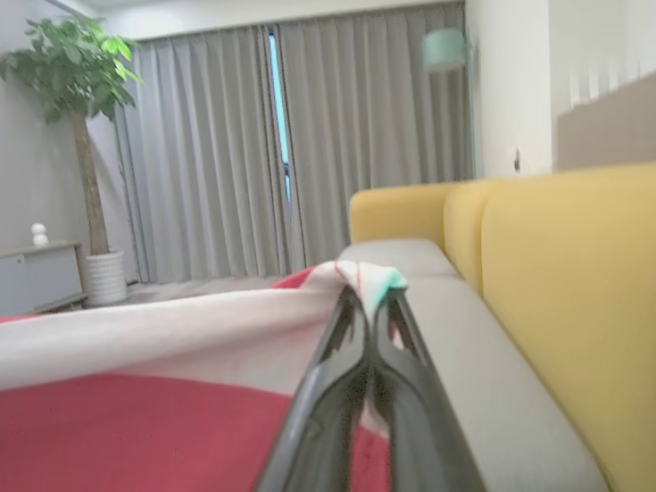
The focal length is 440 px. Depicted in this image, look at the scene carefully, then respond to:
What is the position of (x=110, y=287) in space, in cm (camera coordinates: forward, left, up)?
(322.9, 152.8, -30.0)

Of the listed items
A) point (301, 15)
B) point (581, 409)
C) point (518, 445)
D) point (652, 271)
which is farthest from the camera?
point (301, 15)

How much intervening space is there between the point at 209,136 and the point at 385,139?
1.458m

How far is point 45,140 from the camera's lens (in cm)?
317.5

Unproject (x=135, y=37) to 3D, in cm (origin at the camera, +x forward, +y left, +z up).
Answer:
(376.0, 156.5, 169.6)

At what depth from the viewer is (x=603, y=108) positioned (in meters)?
1.189

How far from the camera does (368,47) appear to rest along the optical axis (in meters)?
3.483

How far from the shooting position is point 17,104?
9.771 ft

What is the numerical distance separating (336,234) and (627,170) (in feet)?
10.106

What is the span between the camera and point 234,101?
3.712m

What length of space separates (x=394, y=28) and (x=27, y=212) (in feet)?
9.529

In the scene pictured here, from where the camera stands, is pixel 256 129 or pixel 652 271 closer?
pixel 652 271

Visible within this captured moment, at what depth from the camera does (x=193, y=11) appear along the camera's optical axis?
3.657m

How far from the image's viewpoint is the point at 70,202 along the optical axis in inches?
131.99

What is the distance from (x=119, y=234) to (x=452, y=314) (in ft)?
11.219

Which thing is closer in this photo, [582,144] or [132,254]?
[582,144]

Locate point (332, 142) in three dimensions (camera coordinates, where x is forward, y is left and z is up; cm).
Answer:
(361.2, -4.1, 83.7)

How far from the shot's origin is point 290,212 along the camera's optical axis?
12.252 ft

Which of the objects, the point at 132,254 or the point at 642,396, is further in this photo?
the point at 132,254

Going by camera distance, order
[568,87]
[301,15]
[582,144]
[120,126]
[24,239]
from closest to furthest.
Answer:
[582,144] < [568,87] < [24,239] < [301,15] < [120,126]

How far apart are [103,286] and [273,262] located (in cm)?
125.7

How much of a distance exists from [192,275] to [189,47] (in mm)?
1883

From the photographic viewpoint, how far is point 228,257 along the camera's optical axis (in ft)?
12.642
